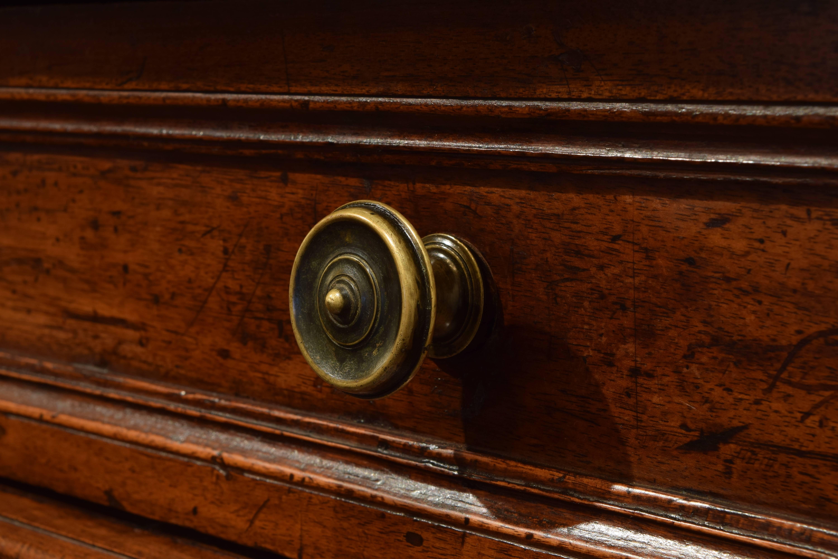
Does the concentric ring on knob located at (363, 299) have a width larger than 8 centimetres? Write 1 for yes and 0 for no. Answer: 0
depth from camera for the concentric ring on knob located at (363, 299)
Tell me briefly. Answer: Maybe 19.1 centimetres.
